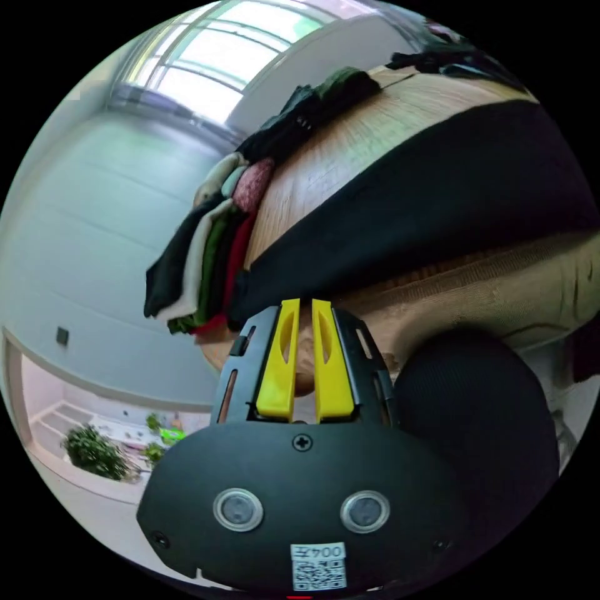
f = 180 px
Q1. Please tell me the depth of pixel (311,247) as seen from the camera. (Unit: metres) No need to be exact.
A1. 0.27

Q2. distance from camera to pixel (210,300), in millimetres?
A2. 435

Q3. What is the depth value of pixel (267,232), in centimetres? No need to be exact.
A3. 48

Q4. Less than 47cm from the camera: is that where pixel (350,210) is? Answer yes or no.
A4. yes

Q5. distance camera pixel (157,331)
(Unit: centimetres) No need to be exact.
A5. 111

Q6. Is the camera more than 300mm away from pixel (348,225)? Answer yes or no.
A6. no

